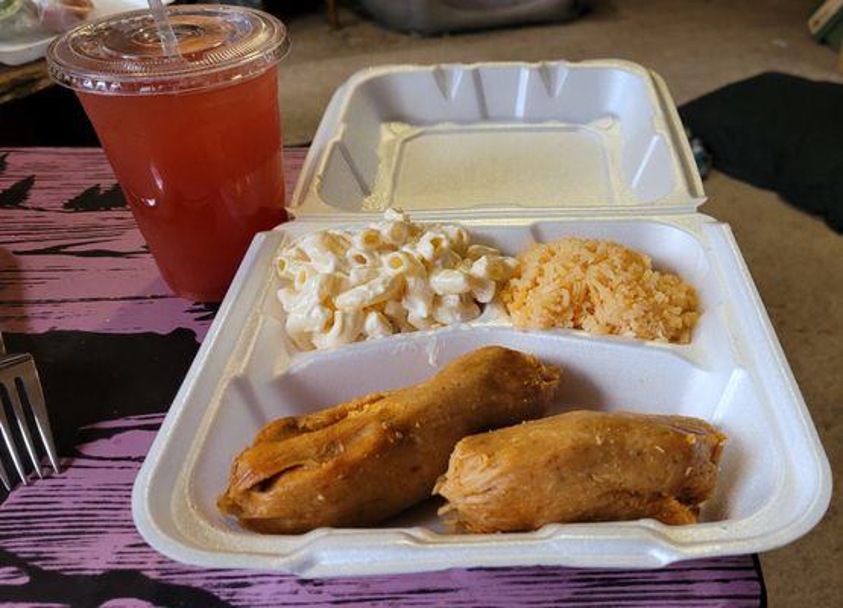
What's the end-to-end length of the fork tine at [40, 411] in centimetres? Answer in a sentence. The longest visible dimension of the fork tine at [40, 411] is 4.6 centimeters.
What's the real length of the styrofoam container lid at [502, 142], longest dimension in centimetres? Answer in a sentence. Physically, the styrofoam container lid at [502, 142] is about 22.7 centimeters in length.
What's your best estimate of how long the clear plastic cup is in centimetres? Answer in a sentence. The span of the clear plastic cup along its longest direction is 12.2 centimeters.
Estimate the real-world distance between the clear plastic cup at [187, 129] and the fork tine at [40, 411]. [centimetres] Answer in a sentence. The real-world distance between the clear plastic cup at [187, 129] and the fork tine at [40, 411] is approximately 12.5 centimeters.
